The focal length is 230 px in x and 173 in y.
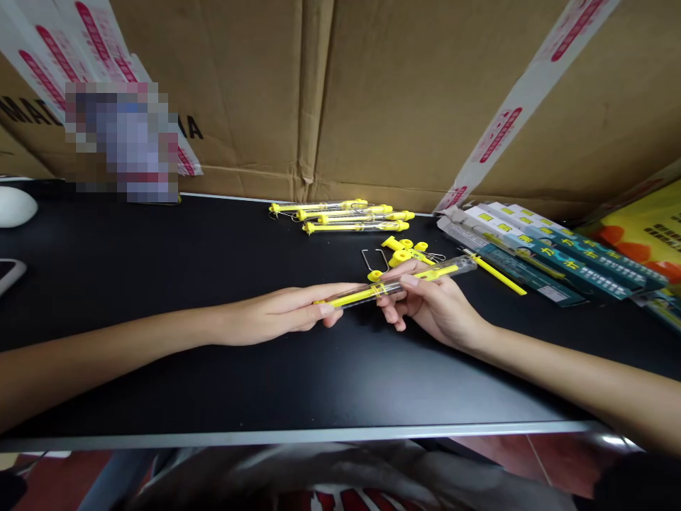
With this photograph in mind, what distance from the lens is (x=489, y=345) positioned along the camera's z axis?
21.4 cm

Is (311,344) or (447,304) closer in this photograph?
(447,304)

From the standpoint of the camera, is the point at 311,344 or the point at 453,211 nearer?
the point at 311,344

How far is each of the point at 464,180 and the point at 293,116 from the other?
289 millimetres

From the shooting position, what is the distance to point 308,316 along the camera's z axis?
0.19 metres

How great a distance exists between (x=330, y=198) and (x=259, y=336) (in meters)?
0.32

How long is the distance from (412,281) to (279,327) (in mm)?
125

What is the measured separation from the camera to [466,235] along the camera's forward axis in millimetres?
391

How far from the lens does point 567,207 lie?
1.537 ft

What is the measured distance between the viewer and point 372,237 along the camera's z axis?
38.0 centimetres

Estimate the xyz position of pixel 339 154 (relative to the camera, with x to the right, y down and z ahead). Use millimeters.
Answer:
(-2, -194, 344)

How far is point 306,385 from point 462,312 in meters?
0.20

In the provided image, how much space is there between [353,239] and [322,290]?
6.67 inches

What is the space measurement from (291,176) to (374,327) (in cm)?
31.3

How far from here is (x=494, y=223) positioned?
0.35 m

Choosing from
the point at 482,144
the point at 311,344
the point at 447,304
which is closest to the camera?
the point at 447,304

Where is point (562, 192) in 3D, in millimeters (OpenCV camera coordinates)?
(379, -142, 433)

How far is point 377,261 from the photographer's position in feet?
1.09

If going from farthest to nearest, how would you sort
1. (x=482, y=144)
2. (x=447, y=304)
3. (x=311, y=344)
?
1. (x=482, y=144)
2. (x=311, y=344)
3. (x=447, y=304)

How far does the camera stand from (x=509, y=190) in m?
0.42

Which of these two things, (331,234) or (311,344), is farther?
(331,234)

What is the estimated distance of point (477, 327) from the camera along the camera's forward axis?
0.702 feet

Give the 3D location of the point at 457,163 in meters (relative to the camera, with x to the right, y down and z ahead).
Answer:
(0.175, -0.183, 0.370)
